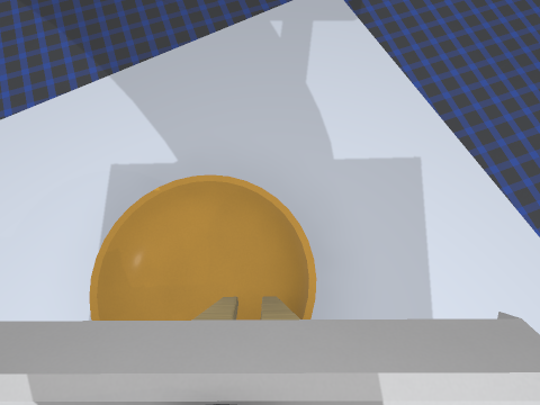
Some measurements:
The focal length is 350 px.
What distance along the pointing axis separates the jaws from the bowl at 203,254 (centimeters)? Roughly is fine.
Around 2 centimeters
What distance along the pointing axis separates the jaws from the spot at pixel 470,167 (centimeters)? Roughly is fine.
Around 6 centimeters
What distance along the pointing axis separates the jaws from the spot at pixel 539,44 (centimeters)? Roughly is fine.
Around 11 centimeters
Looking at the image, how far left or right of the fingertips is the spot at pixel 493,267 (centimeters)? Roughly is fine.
12 centimeters to the right
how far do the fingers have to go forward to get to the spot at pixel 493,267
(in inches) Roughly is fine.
Around 1 inch
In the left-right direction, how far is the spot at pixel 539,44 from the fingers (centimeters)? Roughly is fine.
17 centimeters to the right
